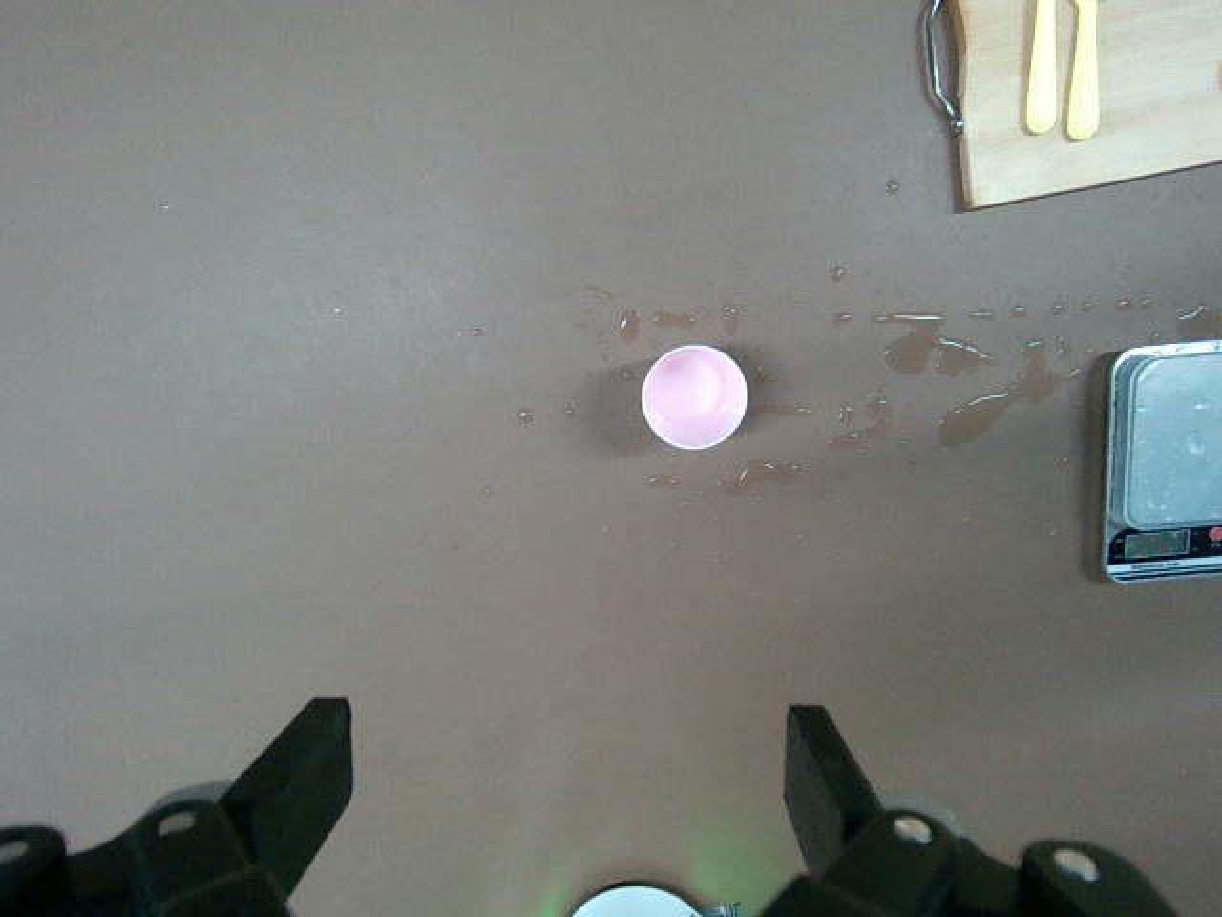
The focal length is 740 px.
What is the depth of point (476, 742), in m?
0.698
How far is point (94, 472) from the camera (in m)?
0.641
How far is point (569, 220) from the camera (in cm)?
59.7
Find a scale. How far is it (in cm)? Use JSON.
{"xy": [1165, 400], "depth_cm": 58.7}
